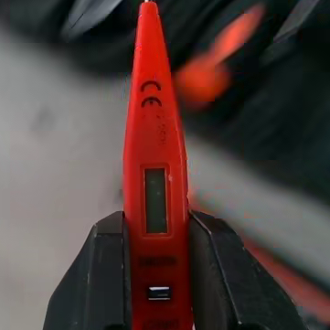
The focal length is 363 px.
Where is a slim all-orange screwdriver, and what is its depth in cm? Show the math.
Location: (152, 182)
Edges: (124, 185), (187, 182)
Apparent span = √((187 - 124)² + (185 - 182)²) = 63 px
Real span ≈ 1.5 cm
Distance = focal length · real span / apparent span = 363 · 1.5 / 63 = 8.6 cm
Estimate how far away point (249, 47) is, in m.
0.152
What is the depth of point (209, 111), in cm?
14.8
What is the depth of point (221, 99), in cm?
14.8
